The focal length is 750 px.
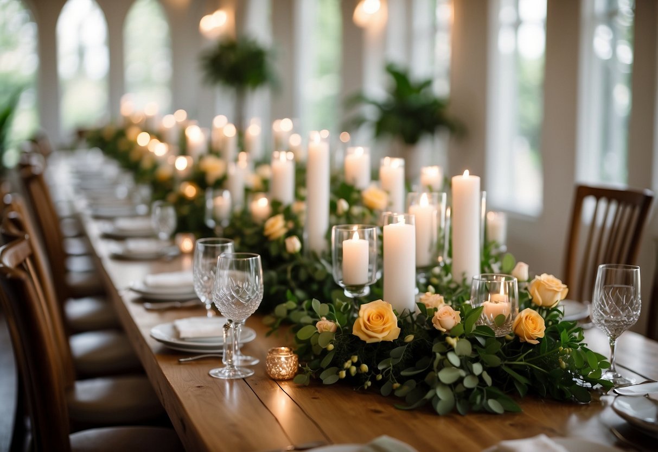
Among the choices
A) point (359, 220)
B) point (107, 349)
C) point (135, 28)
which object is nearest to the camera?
point (359, 220)

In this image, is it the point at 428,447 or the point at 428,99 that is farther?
the point at 428,99

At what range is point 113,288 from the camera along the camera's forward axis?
2365mm

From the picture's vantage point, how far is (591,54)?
15.2 ft

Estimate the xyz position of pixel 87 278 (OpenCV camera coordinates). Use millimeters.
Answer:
(-1216, 266, 3764)

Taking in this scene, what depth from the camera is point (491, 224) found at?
224cm

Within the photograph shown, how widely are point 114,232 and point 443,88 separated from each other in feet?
14.5

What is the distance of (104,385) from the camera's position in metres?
2.25

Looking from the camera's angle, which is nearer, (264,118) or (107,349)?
(107,349)

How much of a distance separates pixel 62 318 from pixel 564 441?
243 centimetres

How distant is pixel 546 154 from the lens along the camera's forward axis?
5.00 meters

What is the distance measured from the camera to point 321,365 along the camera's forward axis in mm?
1433

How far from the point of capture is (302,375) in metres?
1.45

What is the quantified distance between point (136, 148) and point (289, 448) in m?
4.23

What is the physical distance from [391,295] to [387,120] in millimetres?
4754

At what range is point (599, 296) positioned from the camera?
4.75 feet

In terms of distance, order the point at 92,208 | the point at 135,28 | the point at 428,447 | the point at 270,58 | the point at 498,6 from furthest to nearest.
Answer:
1. the point at 135,28
2. the point at 270,58
3. the point at 498,6
4. the point at 92,208
5. the point at 428,447

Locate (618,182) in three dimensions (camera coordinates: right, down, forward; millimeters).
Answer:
(1741, -263, 4500)

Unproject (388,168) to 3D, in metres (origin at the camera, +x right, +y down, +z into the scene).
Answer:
(0.17, -0.17, 2.20)

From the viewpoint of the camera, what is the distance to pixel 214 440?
47.3 inches

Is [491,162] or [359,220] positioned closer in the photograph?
[359,220]

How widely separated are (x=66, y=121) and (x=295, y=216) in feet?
35.5

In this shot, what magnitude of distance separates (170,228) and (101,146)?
4.06 metres
